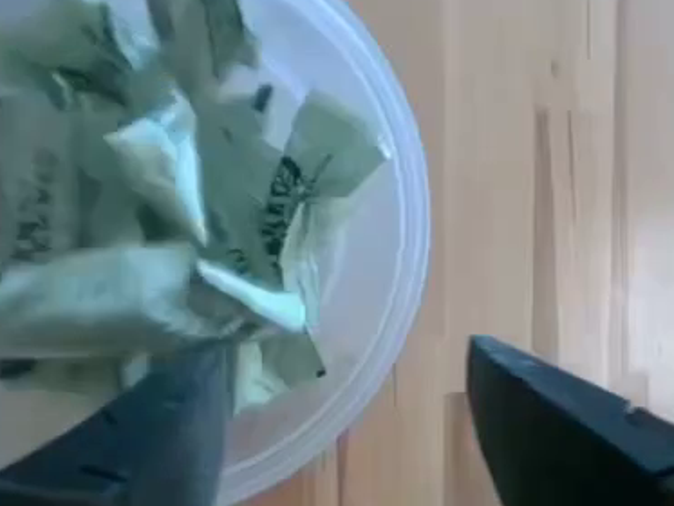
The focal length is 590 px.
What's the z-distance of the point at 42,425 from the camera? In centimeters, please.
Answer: It's 16.9 cm away.
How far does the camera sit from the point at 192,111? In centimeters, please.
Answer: 10.8 cm, roughly.
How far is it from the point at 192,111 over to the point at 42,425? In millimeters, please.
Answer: Straight line: 116 mm.
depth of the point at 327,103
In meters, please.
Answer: Close to 0.116 m.
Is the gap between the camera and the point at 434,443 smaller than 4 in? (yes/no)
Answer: No
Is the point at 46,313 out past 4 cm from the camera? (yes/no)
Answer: Yes
